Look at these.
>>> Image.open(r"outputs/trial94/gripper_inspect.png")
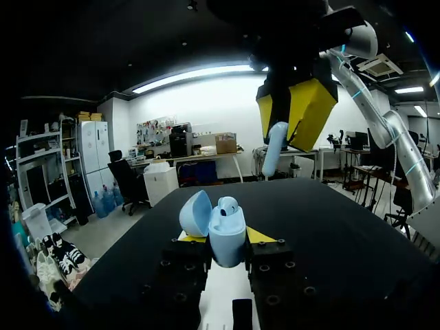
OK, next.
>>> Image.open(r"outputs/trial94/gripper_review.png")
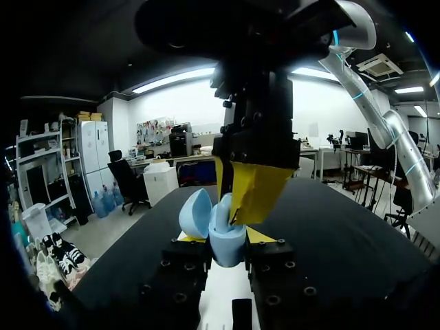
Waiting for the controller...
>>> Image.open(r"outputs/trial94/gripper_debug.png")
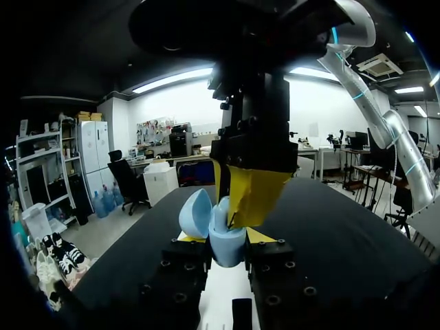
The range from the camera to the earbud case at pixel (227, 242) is 0.08 m.
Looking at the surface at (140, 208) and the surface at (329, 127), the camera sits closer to the surface at (140, 208).
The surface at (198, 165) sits 2.76 m from the camera.
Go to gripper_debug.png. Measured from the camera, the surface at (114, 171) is 1.74 m away.
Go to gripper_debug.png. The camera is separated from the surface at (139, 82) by 2.46 m.
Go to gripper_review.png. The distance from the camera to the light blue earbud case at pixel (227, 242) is 0.08 m.
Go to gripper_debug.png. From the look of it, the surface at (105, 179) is 2.33 m from the camera.
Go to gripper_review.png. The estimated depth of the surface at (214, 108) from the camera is 2.89 m.
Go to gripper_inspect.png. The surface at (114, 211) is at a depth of 2.08 m.
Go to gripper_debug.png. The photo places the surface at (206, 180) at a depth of 2.86 m.
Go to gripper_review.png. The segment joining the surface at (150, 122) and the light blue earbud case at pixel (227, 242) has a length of 3.74 m.
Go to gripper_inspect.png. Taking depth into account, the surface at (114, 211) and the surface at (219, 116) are 2.91 m apart.
